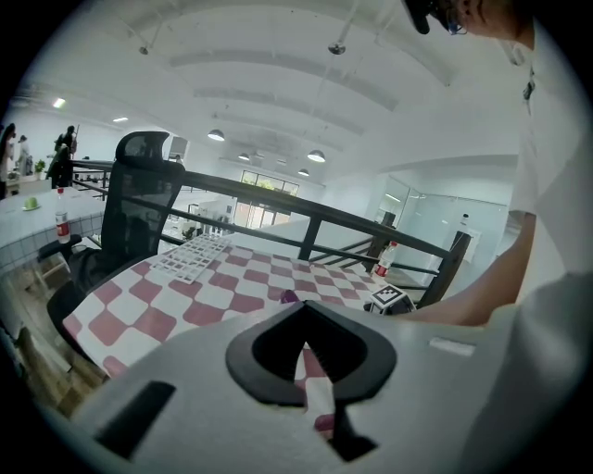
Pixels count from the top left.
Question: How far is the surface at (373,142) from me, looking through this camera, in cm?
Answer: The depth is 303.9 centimetres.

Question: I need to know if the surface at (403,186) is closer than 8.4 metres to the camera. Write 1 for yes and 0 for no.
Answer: 1

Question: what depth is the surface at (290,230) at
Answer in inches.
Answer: That's 77.2 inches.

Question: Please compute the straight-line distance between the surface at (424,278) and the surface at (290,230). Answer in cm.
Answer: roughly 394.7 centimetres

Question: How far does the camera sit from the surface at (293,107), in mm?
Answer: Roughly 3176 millimetres from the viewpoint.

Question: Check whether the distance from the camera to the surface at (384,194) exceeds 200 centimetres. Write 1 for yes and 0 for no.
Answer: 1

